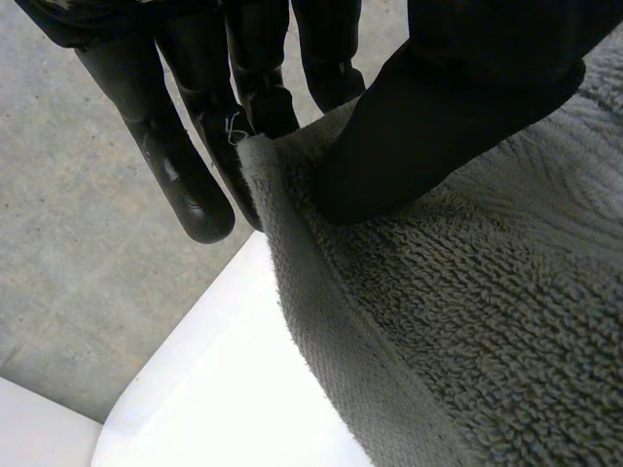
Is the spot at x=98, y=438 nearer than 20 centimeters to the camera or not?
Nope
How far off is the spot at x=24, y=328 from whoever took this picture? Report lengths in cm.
Somewhere near 46.1 centimeters.
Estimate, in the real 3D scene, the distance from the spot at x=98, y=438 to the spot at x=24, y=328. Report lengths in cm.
Close to 16.1 centimeters.
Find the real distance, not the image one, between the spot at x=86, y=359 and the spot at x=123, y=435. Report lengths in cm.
14.2 centimeters
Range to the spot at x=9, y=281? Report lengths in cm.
Around 44.7 centimeters.
